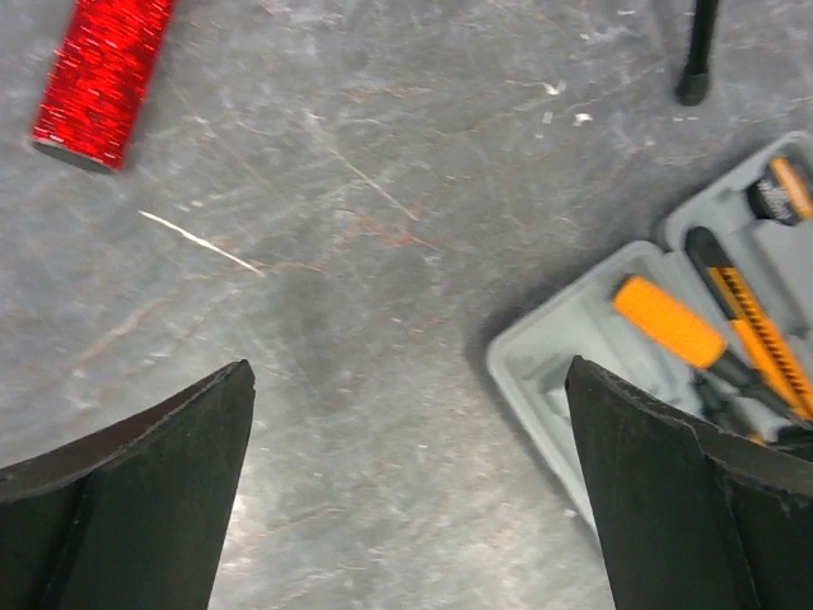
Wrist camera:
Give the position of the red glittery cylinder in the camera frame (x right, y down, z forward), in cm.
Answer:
(-14.7, -11.1, 25.4)
